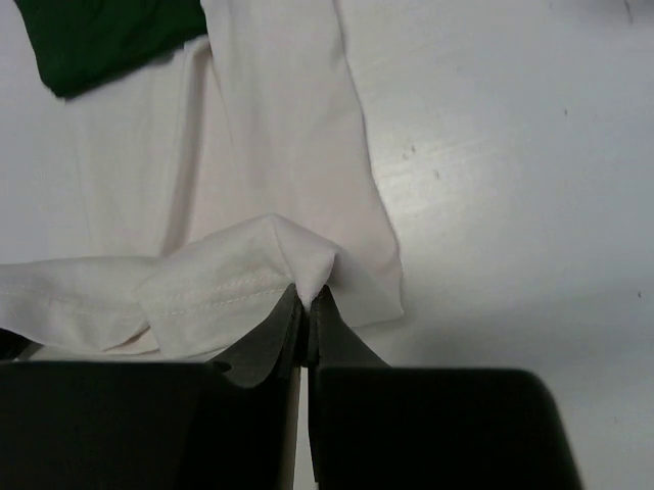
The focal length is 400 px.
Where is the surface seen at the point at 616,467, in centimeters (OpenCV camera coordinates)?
(16.6, 12.4, 22.7)

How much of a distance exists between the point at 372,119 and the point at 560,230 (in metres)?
0.13

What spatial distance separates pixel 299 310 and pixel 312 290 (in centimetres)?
1.8

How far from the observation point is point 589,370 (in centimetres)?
23.1

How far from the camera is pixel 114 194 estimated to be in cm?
31.1

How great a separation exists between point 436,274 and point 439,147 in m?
0.08

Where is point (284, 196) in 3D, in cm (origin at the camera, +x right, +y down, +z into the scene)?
(-3.0, -3.8, 27.7)

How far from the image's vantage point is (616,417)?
228mm

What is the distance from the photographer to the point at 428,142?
10.01 inches

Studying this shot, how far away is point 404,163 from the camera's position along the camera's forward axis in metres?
0.26

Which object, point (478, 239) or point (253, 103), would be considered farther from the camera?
point (253, 103)

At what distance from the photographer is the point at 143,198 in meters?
0.30

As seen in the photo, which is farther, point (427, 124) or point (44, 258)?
point (44, 258)

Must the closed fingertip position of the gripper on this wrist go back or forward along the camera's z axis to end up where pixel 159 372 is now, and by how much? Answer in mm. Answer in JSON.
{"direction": "back", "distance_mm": 116}

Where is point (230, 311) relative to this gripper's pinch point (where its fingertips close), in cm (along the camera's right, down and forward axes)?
(-3.9, 1.2, 3.8)

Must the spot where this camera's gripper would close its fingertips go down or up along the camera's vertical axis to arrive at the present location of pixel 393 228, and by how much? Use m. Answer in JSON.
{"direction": "up", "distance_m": 0.031}

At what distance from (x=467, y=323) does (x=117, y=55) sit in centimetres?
31.3

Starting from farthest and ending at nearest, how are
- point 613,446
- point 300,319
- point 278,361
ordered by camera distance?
point 613,446
point 300,319
point 278,361

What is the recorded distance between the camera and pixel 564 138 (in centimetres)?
23.5

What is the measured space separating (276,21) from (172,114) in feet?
0.34

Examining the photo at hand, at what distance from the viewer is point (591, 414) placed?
23.1cm

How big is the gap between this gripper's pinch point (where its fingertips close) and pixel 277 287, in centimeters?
3.3

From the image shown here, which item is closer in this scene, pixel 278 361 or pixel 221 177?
pixel 278 361

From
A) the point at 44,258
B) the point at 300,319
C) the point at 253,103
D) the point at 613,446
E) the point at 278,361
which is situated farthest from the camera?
the point at 44,258

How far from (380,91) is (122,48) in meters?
0.20

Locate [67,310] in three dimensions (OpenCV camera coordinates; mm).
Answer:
(-137, 32, 210)

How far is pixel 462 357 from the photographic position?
248mm
